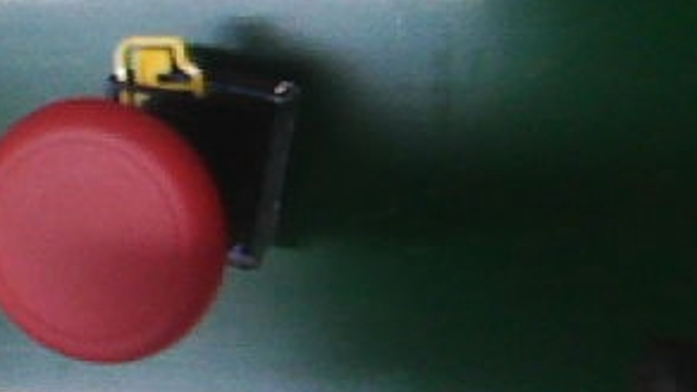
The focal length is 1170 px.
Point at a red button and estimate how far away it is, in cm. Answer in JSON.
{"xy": [96, 209], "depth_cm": 16.8}
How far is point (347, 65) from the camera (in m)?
0.23
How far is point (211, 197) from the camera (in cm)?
16.8
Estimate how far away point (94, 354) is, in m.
0.17
